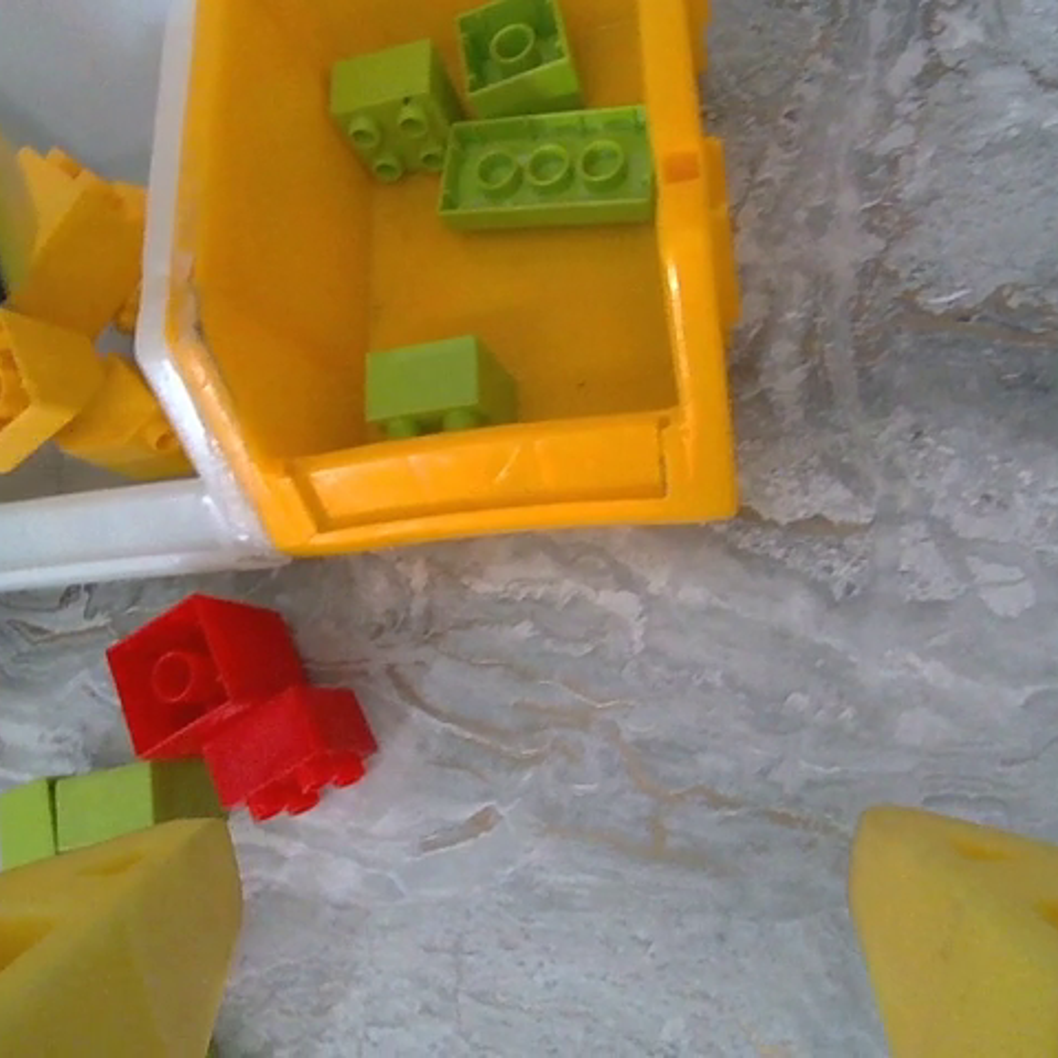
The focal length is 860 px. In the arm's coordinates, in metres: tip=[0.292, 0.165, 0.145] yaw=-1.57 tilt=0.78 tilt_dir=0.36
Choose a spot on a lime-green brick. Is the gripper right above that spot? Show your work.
Lime-green brick: at (450, 384)
Going straight down, the gripper lands at: (716, 810)
Error right in the picture ≈ -0.054 m
Error up in the picture ≈ 0.106 m
Picture right, in the arm's axes = (cos(yaw), sin(yaw)) = (cos(-1.57), sin(-1.57)) = (0.001, -1.000)
Picture up, in the arm's axes = (-sin(yaw), cos(yaw)) = (1.000, 0.001)
Move = error right × picture right + error up × picture up = -0.054 × (0.001, -1.000) + 0.106 × (1.000, 0.001) = (0.106, 0.054) m
Goal = tip + move = (0.292, 0.165) + (0.106, 0.054) = (0.398, 0.219) m
Distance to move = √(0.106² + 0.054²) = 0.119 m
Lined up (within 0.02 m)? 0.119 ≥ 0.02, so no
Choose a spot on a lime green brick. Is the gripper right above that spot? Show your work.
Lime green brick: at (519, 65)
Going straight down, the gripper lands at: (716, 810)
Error right in the picture ≈ -0.037 m
Error up in the picture ≈ 0.209 m
Picture right, in the arm's axes = (cos(yaw), sin(yaw)) = (cos(-1.57), sin(-1.57)) = (0.001, -1.000)
Picture up, in the arm's axes = (-sin(yaw), cos(yaw)) = (1.000, 0.001)
Move = error right × picture right + error up × picture up = -0.037 × (0.001, -1.000) + 0.209 × (1.000, 0.001) = (0.209, 0.037) m
Goal = tip + move = (0.292, 0.165) + (0.209, 0.037) = (0.501, 0.202) m
Distance to move = √(0.209² + 0.037²) = 0.212 m
Lined up (within 0.02 m)? 0.212 ≥ 0.02, so no
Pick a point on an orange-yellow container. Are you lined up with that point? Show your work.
Orange-yellow container: at (294, 265)
Going straight down, the gripper lands at: (716, 810)
Error right in the picture ≈ -0.094 m
Error up in the picture ≈ 0.142 m
Picture right, in the arm's axes = (cos(yaw), sin(yaw)) = (cos(-1.57), sin(-1.57)) = (0.001, -1.000)
Picture up, in the arm's axes = (-sin(yaw), cos(yaw)) = (1.000, 0.001)
Move = error right × picture right + error up × picture up = -0.094 × (0.001, -1.000) + 0.142 × (1.000, 0.001) = (0.142, 0.094) m
Goal = tip + move = (0.292, 0.165) + (0.142, 0.094) = (0.434, 0.259) m
Distance to move = √(0.142² + 0.094²) = 0.170 m
Lined up (within 0.02 m)? 0.170 ≥ 0.02, so no
